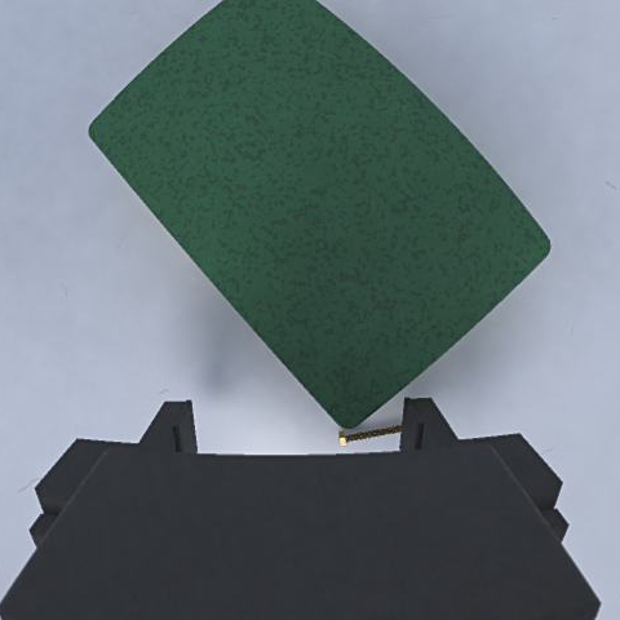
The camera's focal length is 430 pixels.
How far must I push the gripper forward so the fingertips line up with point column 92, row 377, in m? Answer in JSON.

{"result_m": 0.026}

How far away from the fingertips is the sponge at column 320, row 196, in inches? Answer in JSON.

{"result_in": 2.4}

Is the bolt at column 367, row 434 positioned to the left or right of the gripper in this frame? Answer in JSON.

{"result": "right"}

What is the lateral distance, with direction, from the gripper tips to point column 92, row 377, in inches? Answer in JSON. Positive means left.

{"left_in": 2.9}

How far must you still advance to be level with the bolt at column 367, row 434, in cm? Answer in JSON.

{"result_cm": 1.0}

